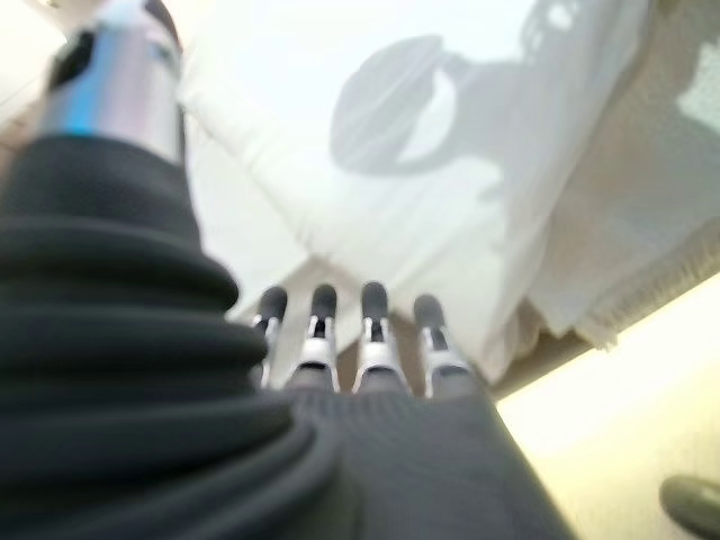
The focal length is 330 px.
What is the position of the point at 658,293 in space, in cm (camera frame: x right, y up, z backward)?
(30.9, -1.9, -31.2)

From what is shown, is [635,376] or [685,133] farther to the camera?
[635,376]

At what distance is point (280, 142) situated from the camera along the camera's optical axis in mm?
343

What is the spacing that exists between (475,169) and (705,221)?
20.2 cm

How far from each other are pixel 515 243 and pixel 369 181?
0.414ft

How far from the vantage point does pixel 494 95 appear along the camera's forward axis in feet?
0.801

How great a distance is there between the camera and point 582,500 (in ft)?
1.254

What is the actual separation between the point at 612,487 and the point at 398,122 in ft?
1.515

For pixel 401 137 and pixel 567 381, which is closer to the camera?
pixel 401 137

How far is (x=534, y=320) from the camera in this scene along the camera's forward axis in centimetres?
31.4

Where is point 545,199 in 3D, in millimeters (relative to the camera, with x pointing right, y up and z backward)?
(162, 55, -254)

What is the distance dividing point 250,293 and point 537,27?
36.6cm

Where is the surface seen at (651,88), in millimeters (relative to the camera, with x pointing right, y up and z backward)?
(255, 147, -260)

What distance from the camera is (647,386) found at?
39.4 cm

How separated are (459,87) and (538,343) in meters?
0.274

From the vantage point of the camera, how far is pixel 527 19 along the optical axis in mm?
235

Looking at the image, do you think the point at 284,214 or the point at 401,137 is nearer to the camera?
the point at 401,137

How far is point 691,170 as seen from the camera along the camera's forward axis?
260 millimetres

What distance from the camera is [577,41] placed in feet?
0.751

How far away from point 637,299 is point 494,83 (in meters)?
0.243

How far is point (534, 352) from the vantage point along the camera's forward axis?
1.224 ft
